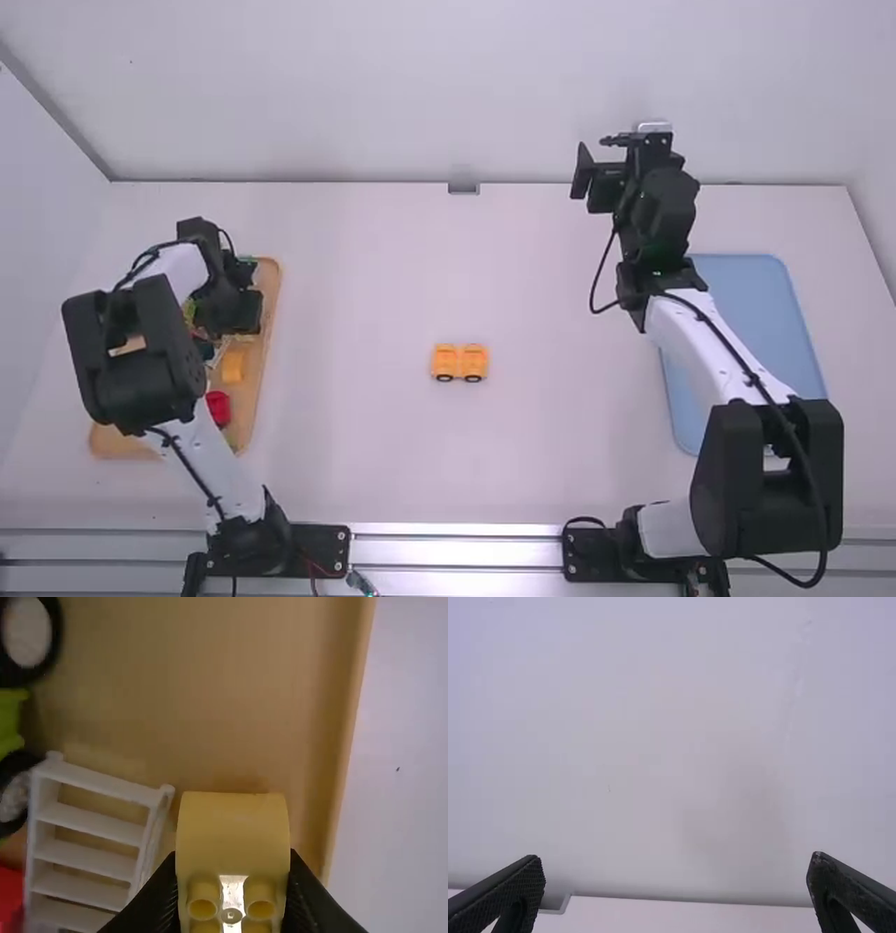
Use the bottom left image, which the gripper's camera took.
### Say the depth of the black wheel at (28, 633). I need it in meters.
0.068 m

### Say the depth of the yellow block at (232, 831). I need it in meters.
0.075 m

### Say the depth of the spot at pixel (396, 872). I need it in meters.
0.117 m

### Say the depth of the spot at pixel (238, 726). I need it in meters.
0.089 m

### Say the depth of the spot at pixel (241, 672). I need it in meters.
0.082 m

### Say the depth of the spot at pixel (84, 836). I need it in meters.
0.099 m

